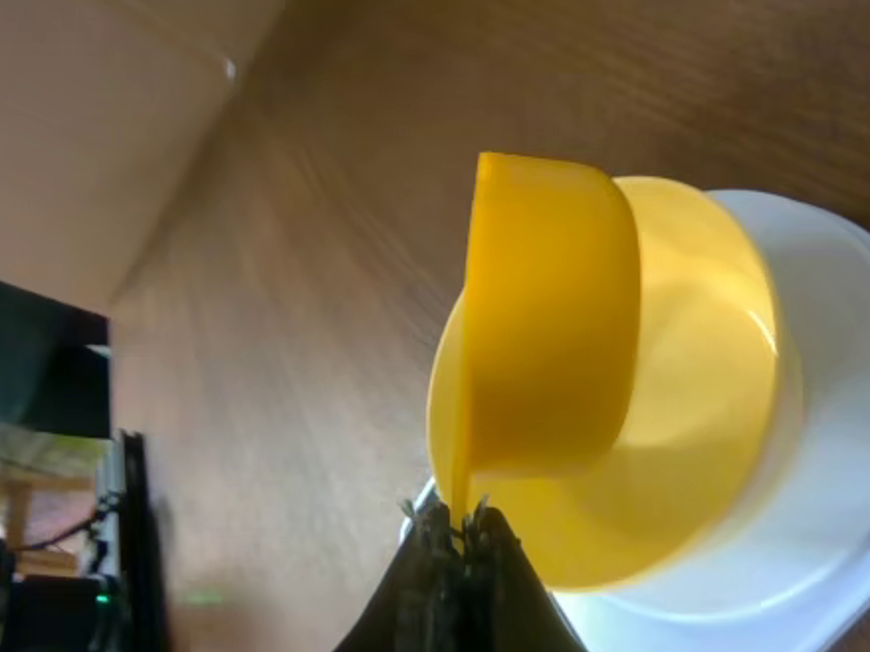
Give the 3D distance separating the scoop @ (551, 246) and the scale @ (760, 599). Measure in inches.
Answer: 5.1in
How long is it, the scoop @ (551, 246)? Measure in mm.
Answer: 56mm
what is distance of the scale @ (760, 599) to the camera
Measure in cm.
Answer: 17.3cm
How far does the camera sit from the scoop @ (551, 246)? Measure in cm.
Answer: 10.8cm
